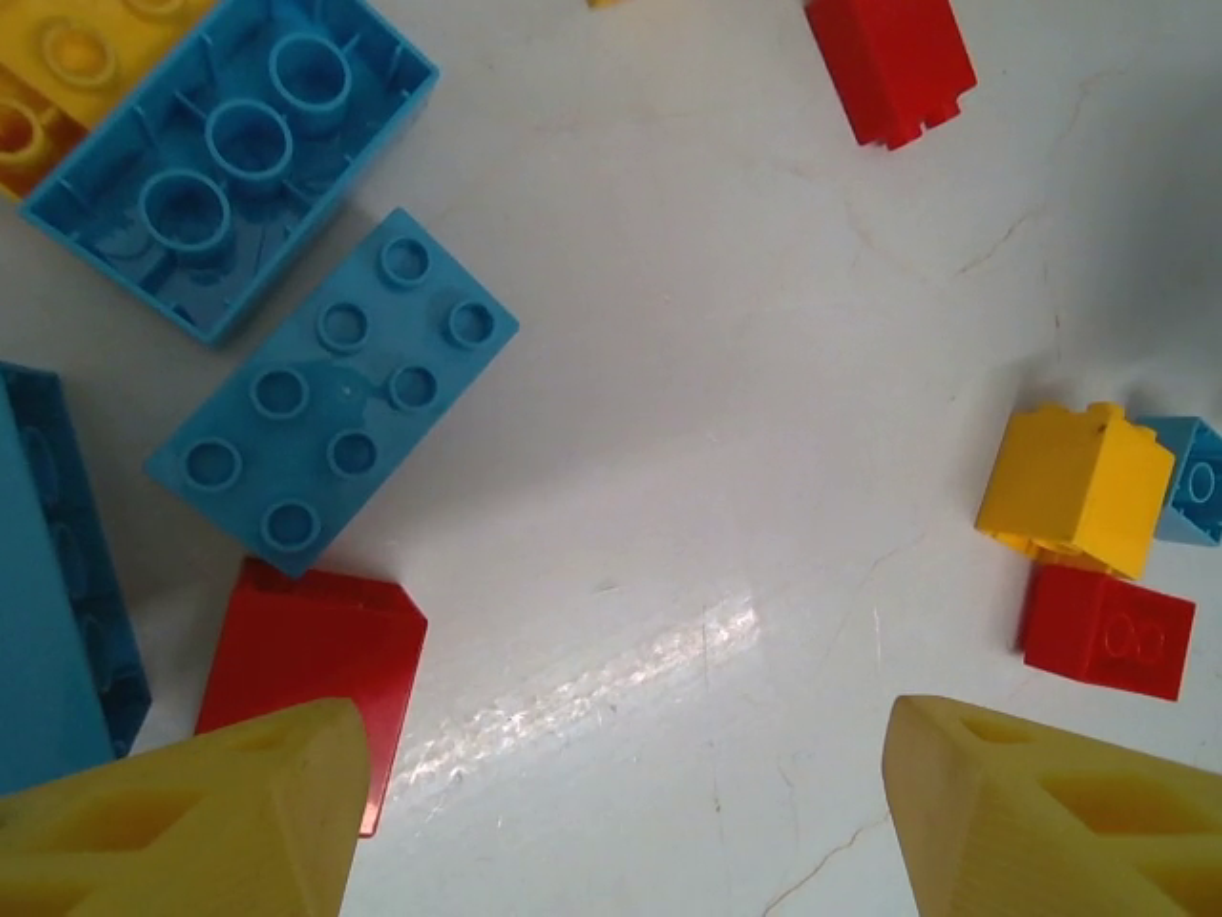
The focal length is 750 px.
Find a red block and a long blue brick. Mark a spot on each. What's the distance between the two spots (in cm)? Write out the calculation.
Red block: at (316, 660), depth ≈ 12.2 cm
Long blue brick: at (335, 392), depth ≈ 13.2 cm
Offset in the image plane ≈ 4.5 cm
Depth offset = 13.2 − 12.2 = 1.0 cm
Distance = √(offset in the image plane² + depth offset²) = √(4.5² + 1.0²) = 4.6 cm
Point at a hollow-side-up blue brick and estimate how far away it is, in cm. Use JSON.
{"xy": [230, 144], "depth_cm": 12.5}
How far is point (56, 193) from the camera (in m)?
0.112
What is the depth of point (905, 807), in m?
0.088
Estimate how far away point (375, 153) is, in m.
0.132
